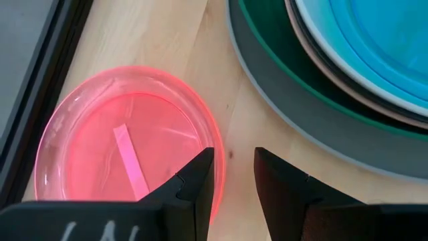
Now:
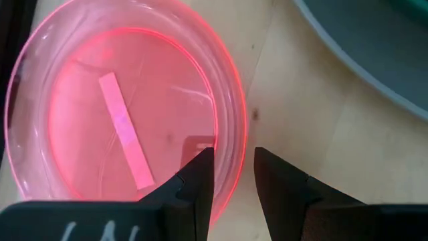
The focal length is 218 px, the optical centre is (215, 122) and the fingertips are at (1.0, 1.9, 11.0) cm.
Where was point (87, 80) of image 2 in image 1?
[103, 130]
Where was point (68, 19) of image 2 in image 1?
[95, 87]
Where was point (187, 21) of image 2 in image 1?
[181, 90]
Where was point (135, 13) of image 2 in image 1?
[145, 83]
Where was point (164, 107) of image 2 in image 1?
[163, 148]
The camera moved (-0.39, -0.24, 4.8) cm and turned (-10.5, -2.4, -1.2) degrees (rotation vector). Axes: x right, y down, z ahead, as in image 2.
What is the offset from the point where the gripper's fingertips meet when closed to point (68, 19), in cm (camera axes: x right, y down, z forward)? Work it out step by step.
Match in image 1: (95, 87)
Lens distortion: small
Without the rotation = (95, 87) rotated by (10.5, 2.4, 1.2) degrees = (102, 43)
Disparity in x = 102 - 68 = 34 px
Pixels from centre = 102 - 215 = -113 px
Depth = (focal length * move right - pixels from centre * move ahead) / disparity = (218 * (-0.39) - (-113) * 4.8) / 34 = (-85.02 - (-542.4)) / 34 = 457.38 / 34 = 13.5 cm
Right of the camera ~ -9.3 cm
Down from the camera ~ -6.4 cm
Offset = (right, down, depth) - fingertips = (-9.3, -6.4, 13.5) - (1.0, 1.9, 11.0) = (-10.3, -8.3, 2.5) cm
Between the fingers? no
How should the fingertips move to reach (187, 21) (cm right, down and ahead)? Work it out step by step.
Match in image 1: (181, 90)
Lens distortion: small
Without the rotation = (181, 90) rotated by (10.5, 2.4, 1.2) degrees = (190, 47)
Disparity in y = 47 - 21 = 26 px
Pixels from centre = 47 - 122 = -75 px
Depth = (focal length * move down - pixels from centre * move ahead) / disparity = (218 * (-0.24) - (-75) * 4.8) / 26 = (-52.32 - (-360)) / 26 = 307.68 / 26 = 11.8 cm
Right of the camera = (x - centre x) * depth / focal length = (187 - 215) * 11.8 / 218 = -1.5 cm
Down from the camera = (y - centre y) * depth / focal length = (21 - 122) * 11.8 / 218 = -5.5 cm
Offset = (right, down, depth) - fingertips = (-1.5, -5.5, 11.8) - (1.0, 1.9, 11.0) = (-2.5, -7.4, 0.8) cm
Between the fingers? no
